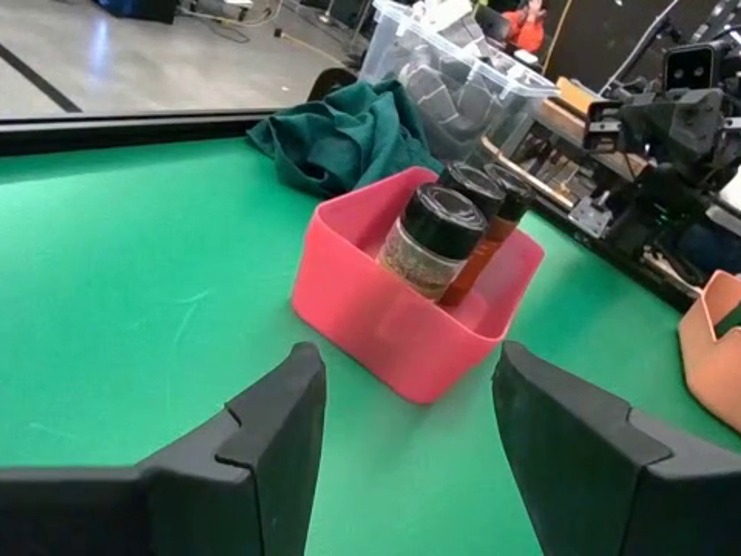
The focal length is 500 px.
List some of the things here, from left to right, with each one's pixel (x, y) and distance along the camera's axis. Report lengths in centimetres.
dark green cloth: [363, 133]; 49.6 cm
pink plastic bin: [419, 348]; 30.0 cm
spice jar: [428, 246]; 28.3 cm
clear plastic storage box: [463, 90]; 60.2 cm
spice jar: [479, 187]; 34.4 cm

